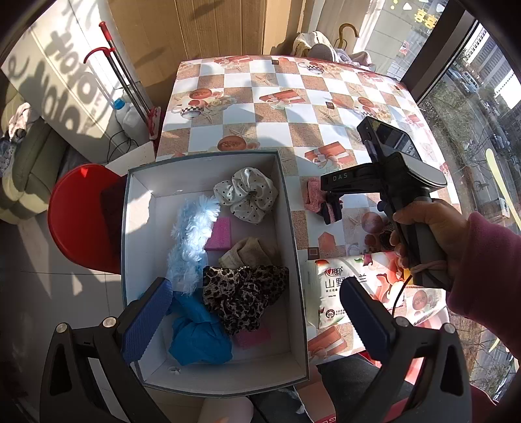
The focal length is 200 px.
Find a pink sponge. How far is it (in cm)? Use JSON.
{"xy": [220, 235], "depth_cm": 28.6}
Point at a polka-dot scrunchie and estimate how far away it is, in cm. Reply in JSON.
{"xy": [249, 195], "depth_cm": 29.4}
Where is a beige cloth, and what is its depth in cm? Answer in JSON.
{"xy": [247, 255], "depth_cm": 26.1}
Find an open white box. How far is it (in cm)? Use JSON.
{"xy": [140, 247], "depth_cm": 24.7}
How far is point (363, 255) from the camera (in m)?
0.249
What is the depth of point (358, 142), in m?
0.371
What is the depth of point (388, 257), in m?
0.246
